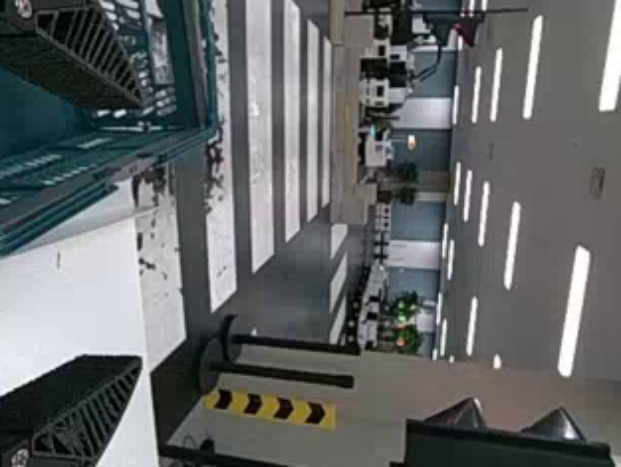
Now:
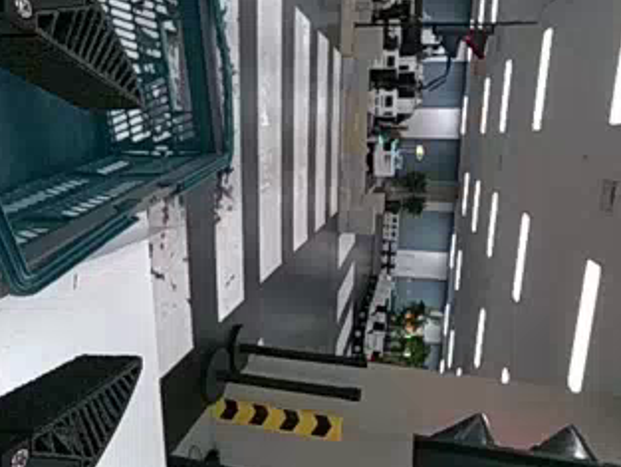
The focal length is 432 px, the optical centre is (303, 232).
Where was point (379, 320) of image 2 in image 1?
[373, 310]
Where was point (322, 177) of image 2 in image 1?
[314, 168]
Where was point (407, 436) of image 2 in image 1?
[400, 422]
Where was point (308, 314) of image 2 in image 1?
[301, 306]
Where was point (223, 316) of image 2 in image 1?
[215, 308]
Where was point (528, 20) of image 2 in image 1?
[519, 8]
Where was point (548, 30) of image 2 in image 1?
[538, 18]
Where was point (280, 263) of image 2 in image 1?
[272, 254]
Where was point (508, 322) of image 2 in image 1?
[500, 311]
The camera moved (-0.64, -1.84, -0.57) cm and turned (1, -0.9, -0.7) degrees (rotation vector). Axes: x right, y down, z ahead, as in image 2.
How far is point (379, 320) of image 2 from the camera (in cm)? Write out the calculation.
Same point in image 1: (373, 310)
Lens distortion: small
With the camera's turn undone = (373, 310) rotated by (-1, 0.9, 0.7) degrees = (379, 319)
Parallax in y = 319 - 320 = -1 px, too small to triangulate
Estimated depth ≈ 1010.5 cm
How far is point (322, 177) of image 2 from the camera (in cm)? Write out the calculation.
Same point in image 1: (314, 168)
Lens distortion: small
With the camera's turn undone = (314, 168) rotated by (-1, 0.9, 0.7) degrees = (321, 176)
Parallax in x = 321 - 322 = -1 px, too small to triangulate
Estimated depth ≈ 531.5 cm
